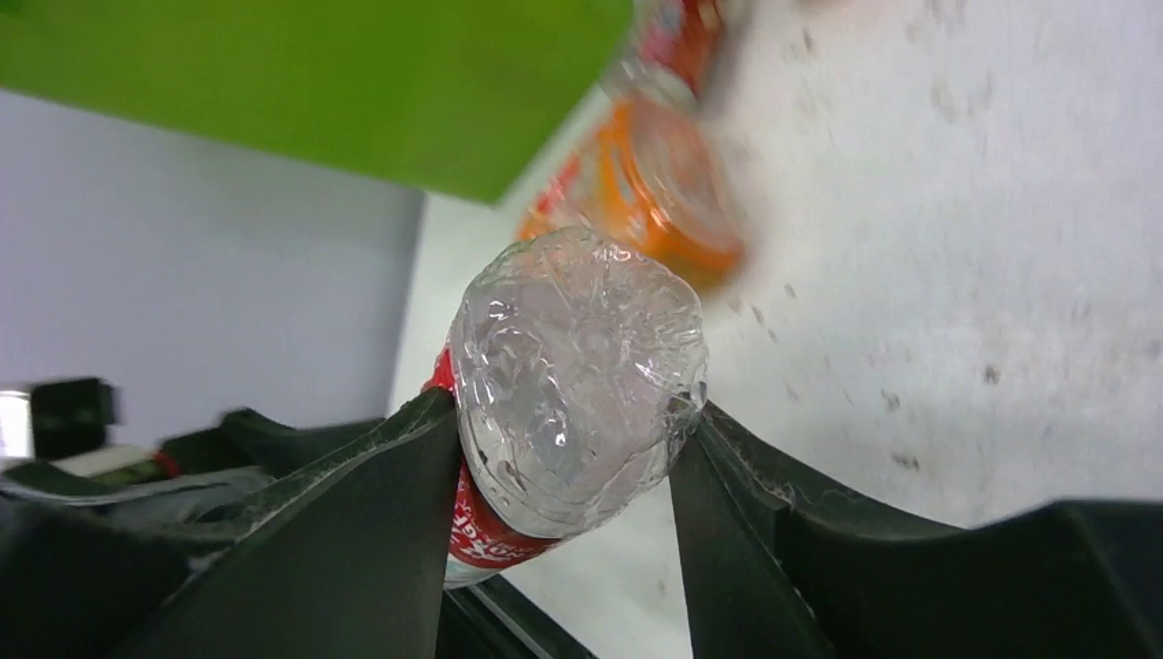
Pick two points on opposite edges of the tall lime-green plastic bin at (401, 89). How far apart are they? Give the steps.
True span ≈ 35.0 cm
Edges: (48, 100), (578, 100)
Span in pixels = 578 − 48 = 530 px
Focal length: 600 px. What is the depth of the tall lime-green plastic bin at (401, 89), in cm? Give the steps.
Depth = focal length × true span / span in pixels = 600 × 35.0 / 530 = 39.6 cm
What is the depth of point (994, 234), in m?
0.218
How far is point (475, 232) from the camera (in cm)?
59.8
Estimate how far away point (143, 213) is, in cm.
59.3
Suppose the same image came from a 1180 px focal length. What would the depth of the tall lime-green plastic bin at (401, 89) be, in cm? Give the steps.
Depth = focal length × true span / span in pixels = 1180 × 35.0 / 530 = 77.9 cm
